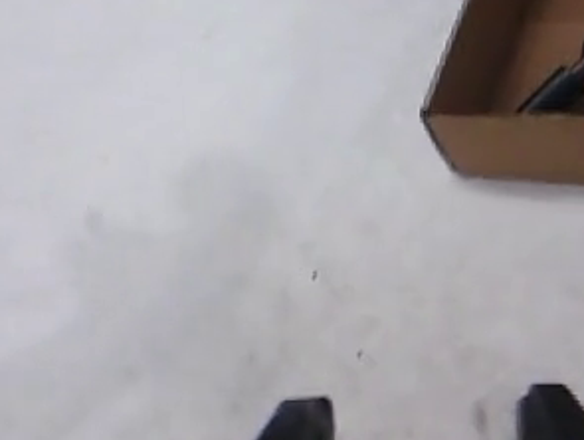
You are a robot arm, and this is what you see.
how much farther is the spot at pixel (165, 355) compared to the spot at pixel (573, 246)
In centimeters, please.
7.0 cm
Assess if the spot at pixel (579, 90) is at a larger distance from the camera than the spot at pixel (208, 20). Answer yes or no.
no
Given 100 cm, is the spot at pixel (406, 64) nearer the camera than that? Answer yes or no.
yes
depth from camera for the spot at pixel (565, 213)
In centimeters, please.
42.1 cm
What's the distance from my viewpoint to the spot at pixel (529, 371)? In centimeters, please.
39.0 cm
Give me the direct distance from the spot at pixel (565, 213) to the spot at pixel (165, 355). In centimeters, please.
20.1 cm
